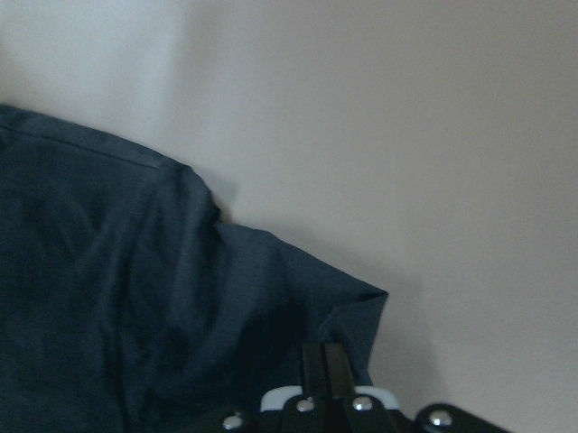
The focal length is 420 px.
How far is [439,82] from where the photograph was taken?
0.298 metres

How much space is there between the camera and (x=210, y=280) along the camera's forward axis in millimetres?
266

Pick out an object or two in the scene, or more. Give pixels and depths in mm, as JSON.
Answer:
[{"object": "pinched cloth", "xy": [135, 298], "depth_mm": 274}]

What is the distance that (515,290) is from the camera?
24.0 cm

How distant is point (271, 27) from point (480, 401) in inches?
11.83

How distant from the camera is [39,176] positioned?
32.6 cm

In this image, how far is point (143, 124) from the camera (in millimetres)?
331

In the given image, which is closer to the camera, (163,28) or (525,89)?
(525,89)

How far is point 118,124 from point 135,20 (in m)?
0.108

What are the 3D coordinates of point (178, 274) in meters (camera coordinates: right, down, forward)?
(-0.072, 0.038, 0.269)

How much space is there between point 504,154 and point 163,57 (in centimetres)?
27.4

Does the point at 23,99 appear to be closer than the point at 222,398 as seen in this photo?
No

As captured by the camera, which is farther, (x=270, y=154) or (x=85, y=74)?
(x=85, y=74)

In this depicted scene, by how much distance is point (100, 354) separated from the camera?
0.263 meters

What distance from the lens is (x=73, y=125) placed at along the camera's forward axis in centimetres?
34.8

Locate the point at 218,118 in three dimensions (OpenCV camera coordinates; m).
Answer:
(-0.055, -0.074, 0.320)

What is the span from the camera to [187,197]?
296 millimetres

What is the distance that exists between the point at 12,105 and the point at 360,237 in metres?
0.323
